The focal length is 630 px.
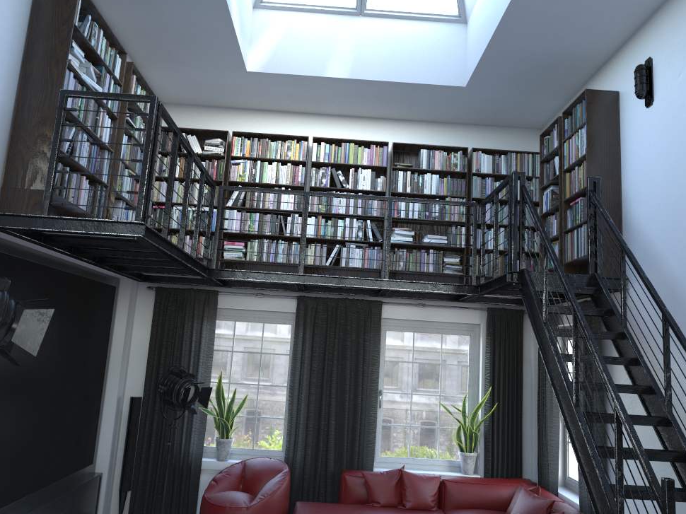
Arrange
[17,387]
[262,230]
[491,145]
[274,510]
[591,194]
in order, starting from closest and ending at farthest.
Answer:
[17,387]
[591,194]
[274,510]
[262,230]
[491,145]

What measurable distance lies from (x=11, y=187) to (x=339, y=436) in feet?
13.6

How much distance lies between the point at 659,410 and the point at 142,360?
5071 millimetres

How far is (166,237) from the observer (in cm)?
449

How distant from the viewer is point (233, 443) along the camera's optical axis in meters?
6.89

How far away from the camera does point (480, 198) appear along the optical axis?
6909 mm

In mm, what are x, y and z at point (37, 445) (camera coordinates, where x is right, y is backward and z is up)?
(-2423, -5064, -1493)

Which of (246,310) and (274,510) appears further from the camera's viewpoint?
(246,310)

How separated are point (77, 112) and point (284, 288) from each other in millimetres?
3158

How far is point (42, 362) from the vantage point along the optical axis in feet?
16.5

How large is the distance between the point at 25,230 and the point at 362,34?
3.91 m

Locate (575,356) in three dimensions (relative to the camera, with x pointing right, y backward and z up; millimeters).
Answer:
(1412, -3824, -605)

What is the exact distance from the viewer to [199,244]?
6778mm

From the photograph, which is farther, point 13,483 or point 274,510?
point 274,510

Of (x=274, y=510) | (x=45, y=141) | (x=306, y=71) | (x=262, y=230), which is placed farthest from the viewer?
(x=262, y=230)

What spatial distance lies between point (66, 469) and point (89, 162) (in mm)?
2844

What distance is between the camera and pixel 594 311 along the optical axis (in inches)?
182

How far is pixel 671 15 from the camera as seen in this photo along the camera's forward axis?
450 centimetres

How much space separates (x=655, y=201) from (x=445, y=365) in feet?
10.4

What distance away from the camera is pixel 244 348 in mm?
7038

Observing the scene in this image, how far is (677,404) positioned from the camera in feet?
13.8

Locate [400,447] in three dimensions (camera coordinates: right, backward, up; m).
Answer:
(0.63, -6.92, -2.07)

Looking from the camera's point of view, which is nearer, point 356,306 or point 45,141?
point 45,141
